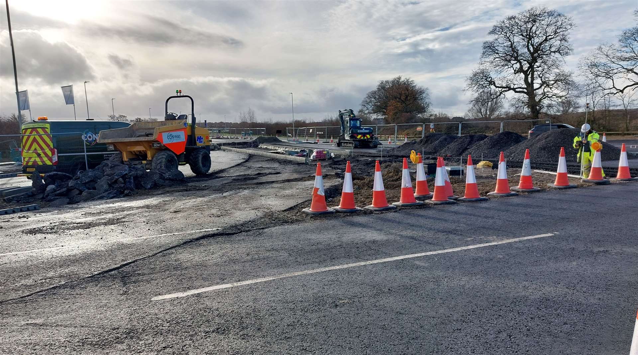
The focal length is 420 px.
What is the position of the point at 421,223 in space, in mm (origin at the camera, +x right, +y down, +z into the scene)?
(1637, 737, 6773)

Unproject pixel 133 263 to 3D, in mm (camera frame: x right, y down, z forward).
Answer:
(-2221, 1034, 5078)

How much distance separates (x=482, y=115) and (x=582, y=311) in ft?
152

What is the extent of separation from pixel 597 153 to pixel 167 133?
484 inches

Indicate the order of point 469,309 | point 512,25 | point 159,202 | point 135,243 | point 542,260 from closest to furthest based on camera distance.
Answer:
point 469,309
point 542,260
point 135,243
point 159,202
point 512,25

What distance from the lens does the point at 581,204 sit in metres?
8.05

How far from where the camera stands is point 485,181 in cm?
1159

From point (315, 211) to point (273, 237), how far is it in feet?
5.48

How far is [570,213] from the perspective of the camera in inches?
289

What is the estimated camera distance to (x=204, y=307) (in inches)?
148

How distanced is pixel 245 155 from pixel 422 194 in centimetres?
1711

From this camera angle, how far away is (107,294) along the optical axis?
4125 millimetres

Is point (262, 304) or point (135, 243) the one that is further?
point (135, 243)

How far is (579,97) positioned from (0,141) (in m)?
40.5

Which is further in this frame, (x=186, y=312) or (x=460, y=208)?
(x=460, y=208)

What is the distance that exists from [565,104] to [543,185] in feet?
98.2

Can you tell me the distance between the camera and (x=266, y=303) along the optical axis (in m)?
3.80

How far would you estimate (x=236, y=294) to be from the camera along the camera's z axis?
404cm

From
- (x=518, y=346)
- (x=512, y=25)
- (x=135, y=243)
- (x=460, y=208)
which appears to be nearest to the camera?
(x=518, y=346)

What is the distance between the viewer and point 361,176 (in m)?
12.4

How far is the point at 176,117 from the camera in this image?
15086 millimetres

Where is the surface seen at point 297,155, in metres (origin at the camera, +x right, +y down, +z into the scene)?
(-1.12, -1.16, 22.14)

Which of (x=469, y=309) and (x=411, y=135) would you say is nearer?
(x=469, y=309)
